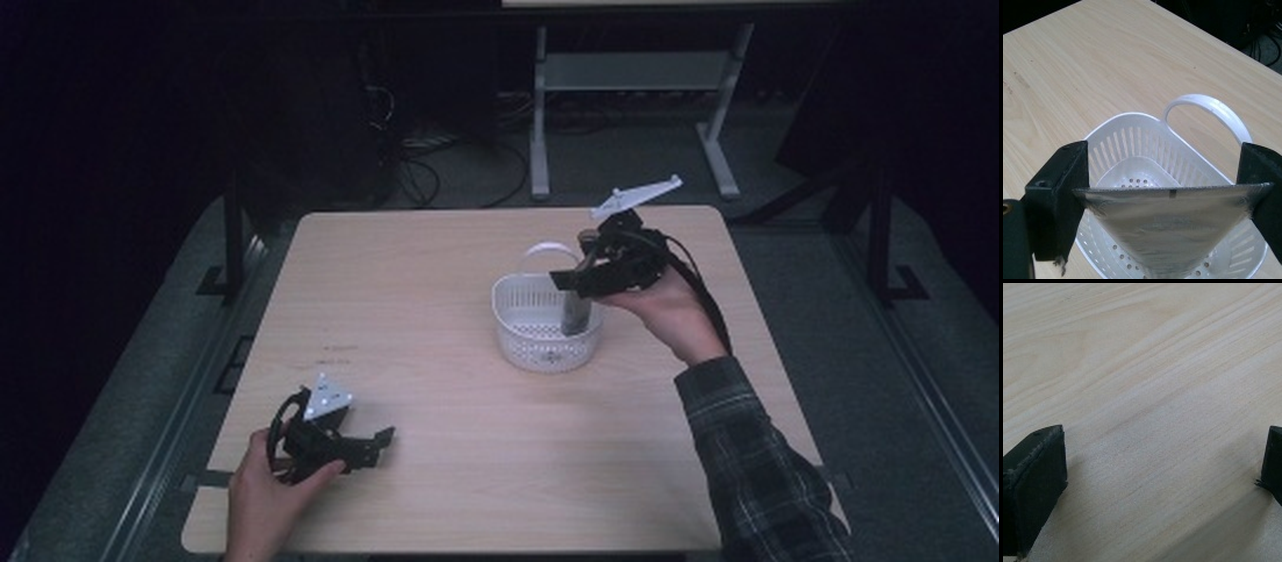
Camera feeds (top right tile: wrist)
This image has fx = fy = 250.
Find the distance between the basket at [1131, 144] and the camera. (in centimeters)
26.4 centimeters

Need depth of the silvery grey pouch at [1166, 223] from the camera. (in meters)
0.080 meters

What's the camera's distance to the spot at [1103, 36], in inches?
18.3 inches

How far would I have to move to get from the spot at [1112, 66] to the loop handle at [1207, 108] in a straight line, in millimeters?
290 millimeters

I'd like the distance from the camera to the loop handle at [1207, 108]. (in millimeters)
162 millimeters

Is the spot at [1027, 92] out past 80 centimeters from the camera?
no

